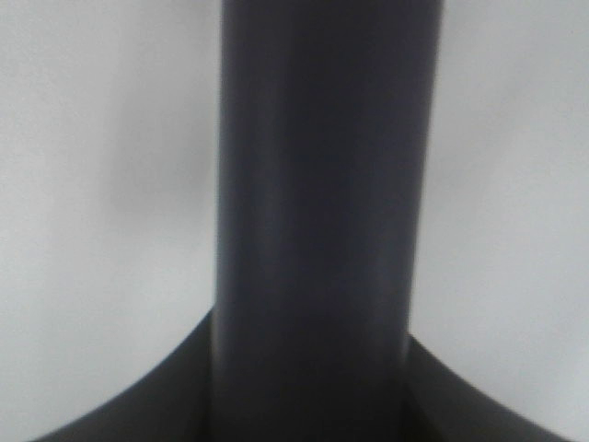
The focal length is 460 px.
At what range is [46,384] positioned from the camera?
21.5cm

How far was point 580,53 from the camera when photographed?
0.22m

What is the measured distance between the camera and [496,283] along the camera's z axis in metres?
0.26

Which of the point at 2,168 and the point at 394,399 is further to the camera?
the point at 2,168

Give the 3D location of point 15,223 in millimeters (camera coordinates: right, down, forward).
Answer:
(-110, 7, 184)

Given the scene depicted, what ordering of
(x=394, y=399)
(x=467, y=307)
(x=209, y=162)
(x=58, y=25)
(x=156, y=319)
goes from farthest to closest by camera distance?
(x=467, y=307)
(x=156, y=319)
(x=209, y=162)
(x=58, y=25)
(x=394, y=399)

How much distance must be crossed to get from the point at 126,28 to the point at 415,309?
195mm

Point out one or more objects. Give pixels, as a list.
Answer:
- dark matte shaft [317,203]

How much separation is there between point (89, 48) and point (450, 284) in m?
0.21

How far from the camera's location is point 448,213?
234 mm

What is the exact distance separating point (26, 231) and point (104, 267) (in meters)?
0.03

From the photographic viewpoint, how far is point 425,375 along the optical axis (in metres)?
0.08

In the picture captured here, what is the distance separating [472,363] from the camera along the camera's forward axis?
11.02 inches

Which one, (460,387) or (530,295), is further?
(530,295)

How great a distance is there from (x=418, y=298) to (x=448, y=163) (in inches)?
3.01

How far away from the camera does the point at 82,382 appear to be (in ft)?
0.72

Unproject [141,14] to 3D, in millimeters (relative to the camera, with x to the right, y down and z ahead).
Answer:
(-55, -69, 167)

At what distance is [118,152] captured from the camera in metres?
0.18
